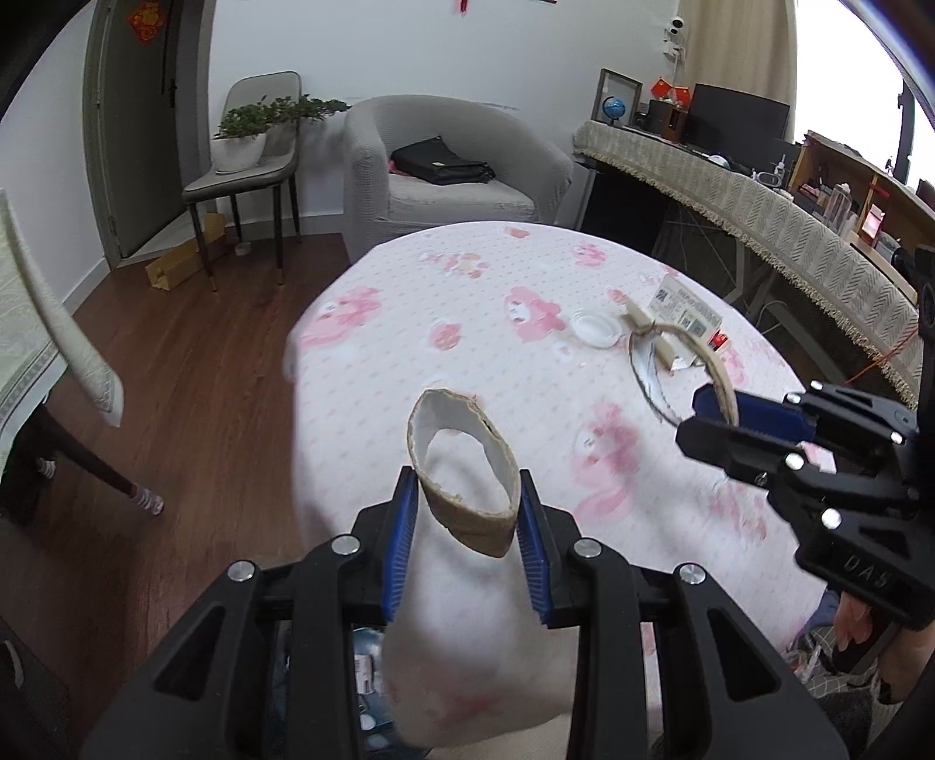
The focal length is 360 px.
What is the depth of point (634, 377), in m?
0.23
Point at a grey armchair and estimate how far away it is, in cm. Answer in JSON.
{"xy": [384, 207], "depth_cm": 89.8}
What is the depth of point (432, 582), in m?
0.13
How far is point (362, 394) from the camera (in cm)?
18.9
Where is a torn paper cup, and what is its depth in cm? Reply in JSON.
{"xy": [485, 531], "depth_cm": 10.1}
